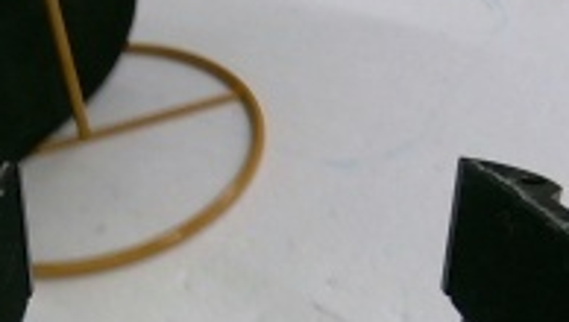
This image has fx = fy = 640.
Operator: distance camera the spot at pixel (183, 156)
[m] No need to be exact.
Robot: 0.25 metres.
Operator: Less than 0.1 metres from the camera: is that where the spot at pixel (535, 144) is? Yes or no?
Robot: No.
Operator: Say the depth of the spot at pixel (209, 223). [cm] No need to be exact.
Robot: 22 centimetres.
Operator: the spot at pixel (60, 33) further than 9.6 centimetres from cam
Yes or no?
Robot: Yes.
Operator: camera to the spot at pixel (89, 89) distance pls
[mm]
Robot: 283 millimetres.
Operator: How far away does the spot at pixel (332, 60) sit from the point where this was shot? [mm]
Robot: 308 millimetres.
